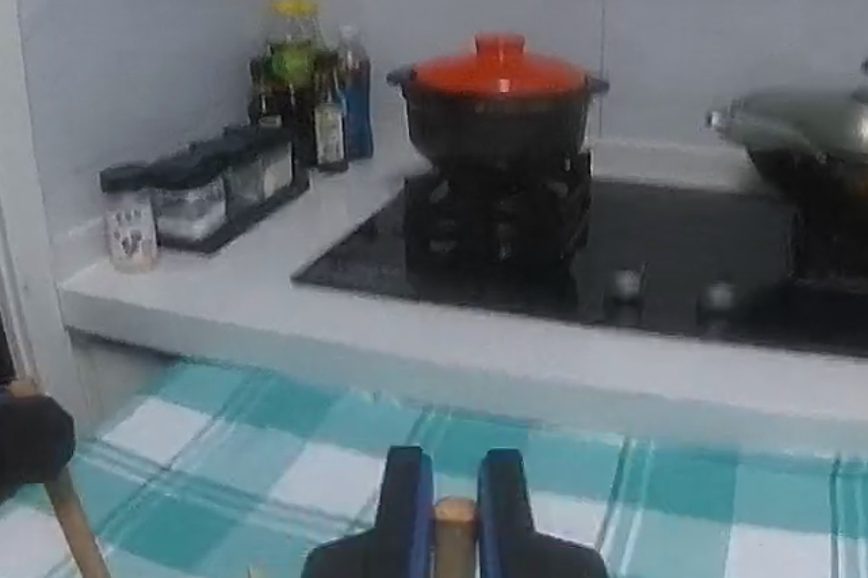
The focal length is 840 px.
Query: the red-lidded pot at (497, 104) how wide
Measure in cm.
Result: 20.2
